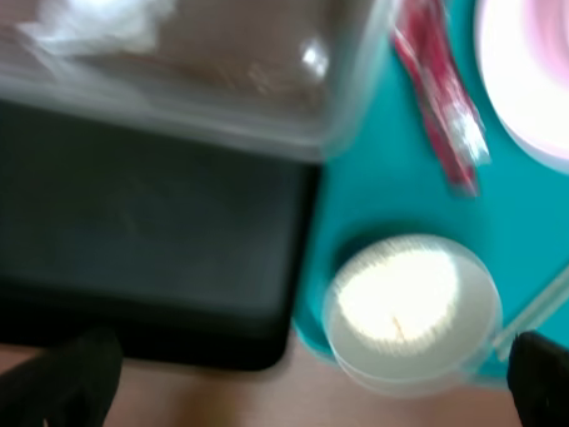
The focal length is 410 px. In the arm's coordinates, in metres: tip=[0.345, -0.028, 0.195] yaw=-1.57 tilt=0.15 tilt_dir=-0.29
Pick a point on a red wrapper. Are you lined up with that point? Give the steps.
Red wrapper: at (453, 124)
Where the gripper would land: (304, 162)
Gap right in the image: about 0.100 m
Gap up in the image: about 0.029 m
Image right, in the arm's axes = (cos(yaw), sin(yaw)) = (cos(-1.57), sin(-1.57)) = (0.001, -1.000)
Image up, in the arm's axes = (-sin(yaw), cos(yaw)) = (1.000, 0.001)
Move = gap right * image right + gap up * image up = 0.100 * (0.001, -1.000) + 0.029 * (1.000, 0.001) = (0.029, -0.100) m
New position = tip + move = (0.345, -0.028) + (0.029, -0.100) = (0.374, -0.128) m
Distance to move = sqrt(0.029^2 + (-0.100)^2) = 0.104 m
Lined up (within 0.02 m)? 0.104 >= 0.02, so no
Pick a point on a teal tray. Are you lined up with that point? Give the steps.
Teal tray: at (542, 209)
Where the gripper would land: (304, 162)
Gap right in the image: about 0.179 m
Gap up in the image: about -0.035 m
Image right, in the arm's axes = (cos(yaw), sin(yaw)) = (cos(-1.57), sin(-1.57)) = (0.001, -1.000)
Image up, in the arm's axes = (-sin(yaw), cos(yaw)) = (1.000, 0.001)
Move = gap right * image right + gap up * image up = 0.179 * (0.001, -1.000) + (-0.035) * (1.000, 0.001) = (-0.035, -0.179) m
New position = tip + move = (0.345, -0.028) + (-0.035, -0.179) = (0.310, -0.207) m
Distance to move = sqrt((-0.035)^2 + (-0.179)^2) = 0.182 m
Lined up (within 0.02 m)? 0.182 >= 0.02, so no
